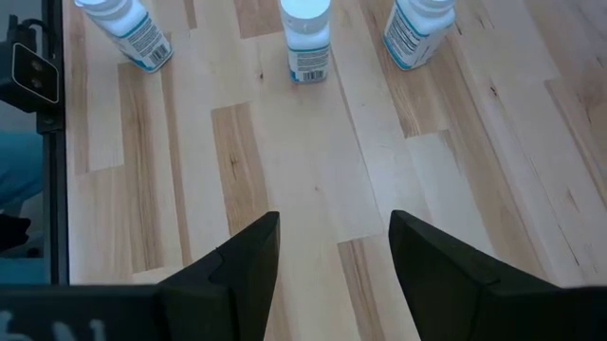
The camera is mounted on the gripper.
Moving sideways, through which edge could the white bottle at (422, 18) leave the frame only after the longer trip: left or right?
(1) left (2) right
1

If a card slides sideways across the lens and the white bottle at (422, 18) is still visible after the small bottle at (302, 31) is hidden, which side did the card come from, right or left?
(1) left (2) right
1

